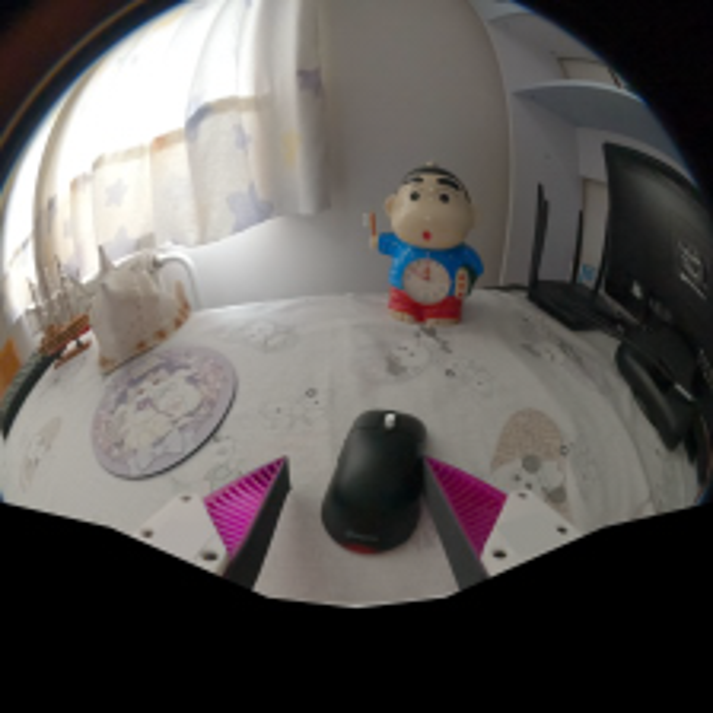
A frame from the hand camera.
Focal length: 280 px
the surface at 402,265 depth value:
35.7 centimetres
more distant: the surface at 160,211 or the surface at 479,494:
the surface at 160,211
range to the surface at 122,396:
26.6 centimetres
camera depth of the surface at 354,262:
68.3 centimetres
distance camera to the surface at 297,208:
54.3 centimetres
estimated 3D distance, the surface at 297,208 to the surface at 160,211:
34.1 centimetres
